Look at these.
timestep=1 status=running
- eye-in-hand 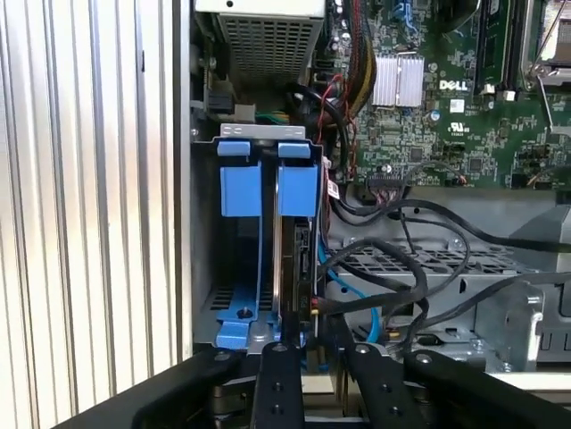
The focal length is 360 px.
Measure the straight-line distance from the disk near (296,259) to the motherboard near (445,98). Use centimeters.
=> 23.0 centimeters.
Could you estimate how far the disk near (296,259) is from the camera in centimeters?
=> 19.8 centimeters.
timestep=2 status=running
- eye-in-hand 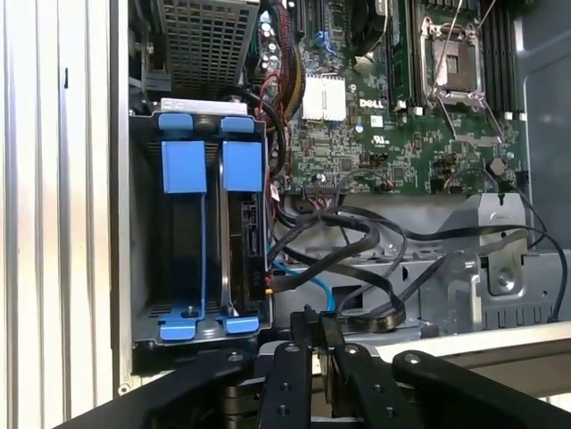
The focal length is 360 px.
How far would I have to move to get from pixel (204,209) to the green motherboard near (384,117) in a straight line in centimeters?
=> 23.7 centimeters.
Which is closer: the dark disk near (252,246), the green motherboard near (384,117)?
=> The dark disk.
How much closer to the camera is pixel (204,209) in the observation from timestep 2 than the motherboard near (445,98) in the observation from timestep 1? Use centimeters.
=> 11.3 centimeters.
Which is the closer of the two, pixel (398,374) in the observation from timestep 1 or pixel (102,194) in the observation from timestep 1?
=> Pixel (398,374) in the observation from timestep 1.
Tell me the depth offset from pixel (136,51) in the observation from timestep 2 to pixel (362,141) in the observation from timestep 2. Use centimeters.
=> 16.5 centimeters.
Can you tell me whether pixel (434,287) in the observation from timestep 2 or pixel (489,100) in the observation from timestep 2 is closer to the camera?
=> Pixel (434,287) in the observation from timestep 2.
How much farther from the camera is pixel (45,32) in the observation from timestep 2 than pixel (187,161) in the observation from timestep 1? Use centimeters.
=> 13.1 centimeters.
